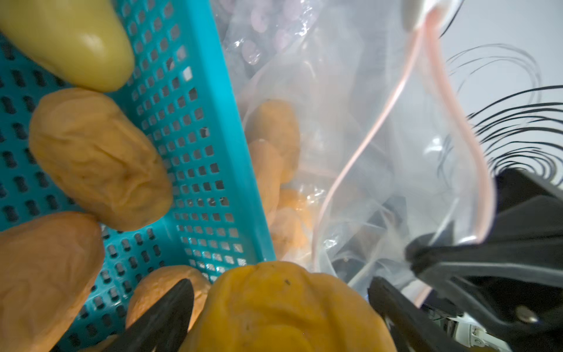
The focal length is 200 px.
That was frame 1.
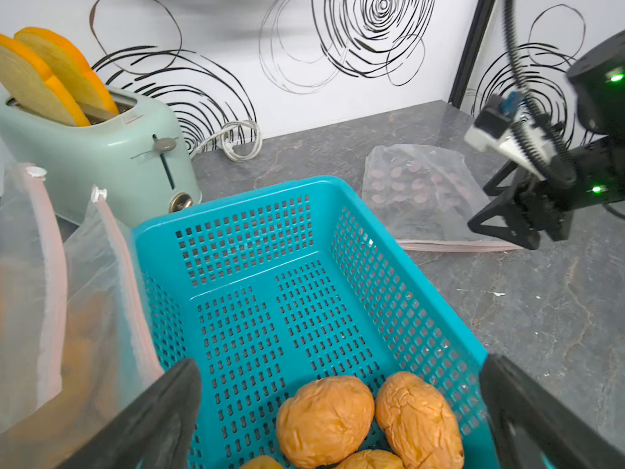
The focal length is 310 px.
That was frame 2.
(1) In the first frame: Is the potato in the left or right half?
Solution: Left
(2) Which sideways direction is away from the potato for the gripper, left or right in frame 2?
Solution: Left
